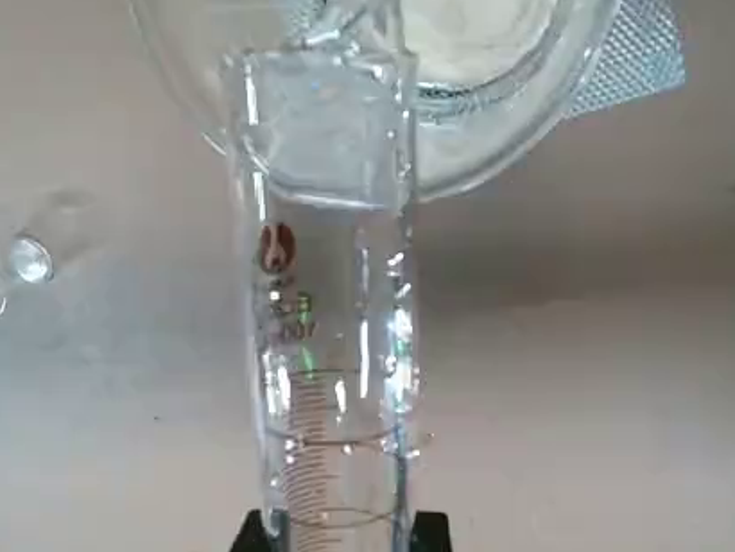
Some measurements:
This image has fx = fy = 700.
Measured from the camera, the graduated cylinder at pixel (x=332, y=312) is 0.12 metres away.
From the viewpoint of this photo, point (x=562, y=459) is 0.43 metres away.
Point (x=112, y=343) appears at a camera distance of 0.48 metres.
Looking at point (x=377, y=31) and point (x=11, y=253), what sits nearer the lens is point (x=377, y=31).
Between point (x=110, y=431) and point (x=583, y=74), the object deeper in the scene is point (x=110, y=431).
